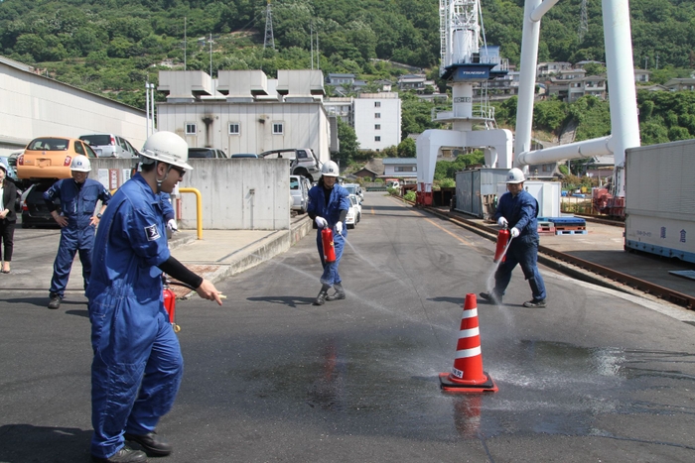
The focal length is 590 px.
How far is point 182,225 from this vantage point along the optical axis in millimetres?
17781

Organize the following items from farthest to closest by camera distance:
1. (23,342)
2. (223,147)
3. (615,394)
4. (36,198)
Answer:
(223,147) → (36,198) → (23,342) → (615,394)

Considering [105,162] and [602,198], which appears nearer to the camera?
[105,162]

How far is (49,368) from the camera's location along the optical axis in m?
5.58

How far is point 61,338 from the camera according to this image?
260 inches

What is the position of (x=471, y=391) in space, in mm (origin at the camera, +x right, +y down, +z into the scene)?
(1086, 1404, 5199)

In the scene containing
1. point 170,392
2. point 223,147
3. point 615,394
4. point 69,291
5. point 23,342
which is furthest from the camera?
point 223,147

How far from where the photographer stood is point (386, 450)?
400 cm

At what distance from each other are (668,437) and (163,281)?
3.82 m

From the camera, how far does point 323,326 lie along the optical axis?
24.6 ft

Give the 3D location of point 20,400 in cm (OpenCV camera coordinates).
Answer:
(-264, 136, 479)

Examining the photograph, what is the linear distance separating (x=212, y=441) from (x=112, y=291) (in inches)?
51.9

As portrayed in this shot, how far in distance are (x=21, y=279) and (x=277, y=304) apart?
446cm

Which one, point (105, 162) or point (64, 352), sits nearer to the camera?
point (64, 352)

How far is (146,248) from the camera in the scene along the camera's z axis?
3.57 meters

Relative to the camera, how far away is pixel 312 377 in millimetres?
5504

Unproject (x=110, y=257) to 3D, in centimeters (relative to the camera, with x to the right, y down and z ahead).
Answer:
(-143, 16, 358)

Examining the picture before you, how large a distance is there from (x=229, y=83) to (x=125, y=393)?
1828 inches

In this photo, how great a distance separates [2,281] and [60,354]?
4470 mm

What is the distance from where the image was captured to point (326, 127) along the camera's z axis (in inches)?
1907

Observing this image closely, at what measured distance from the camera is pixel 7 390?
16.4 ft

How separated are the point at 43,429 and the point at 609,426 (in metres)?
4.17

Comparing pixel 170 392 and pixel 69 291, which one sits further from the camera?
pixel 69 291
